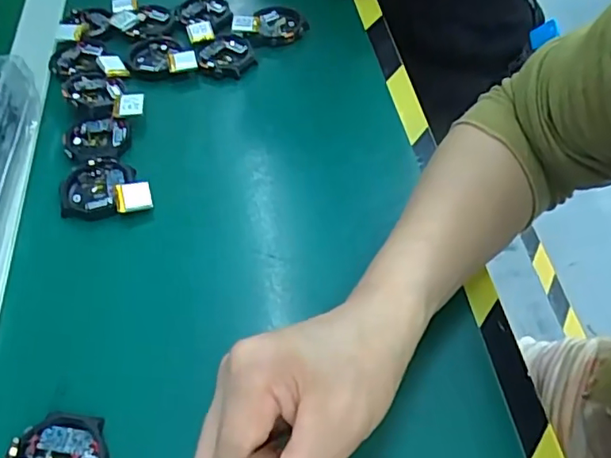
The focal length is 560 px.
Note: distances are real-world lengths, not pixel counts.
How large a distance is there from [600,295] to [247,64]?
0.98 m

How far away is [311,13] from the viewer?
53.1 cm

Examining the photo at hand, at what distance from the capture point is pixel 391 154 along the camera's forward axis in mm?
424

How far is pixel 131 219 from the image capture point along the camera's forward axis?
1.251 ft

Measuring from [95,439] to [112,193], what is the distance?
0.17 metres

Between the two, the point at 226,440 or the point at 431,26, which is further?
the point at 431,26

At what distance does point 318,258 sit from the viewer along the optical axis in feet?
1.20

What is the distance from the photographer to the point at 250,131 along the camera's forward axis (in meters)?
0.43

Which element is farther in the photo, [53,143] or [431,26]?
[431,26]

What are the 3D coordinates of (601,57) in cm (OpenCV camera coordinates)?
(14.0, -8.1, 27.3)

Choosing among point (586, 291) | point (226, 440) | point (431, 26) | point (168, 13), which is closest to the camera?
point (226, 440)

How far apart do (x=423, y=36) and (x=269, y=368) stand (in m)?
0.51

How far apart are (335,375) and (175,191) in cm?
22.1

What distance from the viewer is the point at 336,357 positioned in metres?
0.22

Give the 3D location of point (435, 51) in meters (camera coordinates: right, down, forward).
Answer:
(0.149, -0.205, 0.657)

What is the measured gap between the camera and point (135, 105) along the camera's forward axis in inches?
16.93

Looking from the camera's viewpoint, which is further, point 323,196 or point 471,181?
point 323,196

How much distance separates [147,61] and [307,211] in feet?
0.70

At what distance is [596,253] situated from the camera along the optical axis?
3.795 feet

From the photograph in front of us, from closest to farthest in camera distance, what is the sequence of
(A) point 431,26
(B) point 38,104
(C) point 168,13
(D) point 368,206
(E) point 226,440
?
1. (E) point 226,440
2. (D) point 368,206
3. (B) point 38,104
4. (C) point 168,13
5. (A) point 431,26

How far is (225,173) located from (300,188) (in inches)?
2.25

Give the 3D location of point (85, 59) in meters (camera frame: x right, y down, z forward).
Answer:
(-0.191, -0.148, 0.480)

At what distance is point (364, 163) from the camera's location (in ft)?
1.37
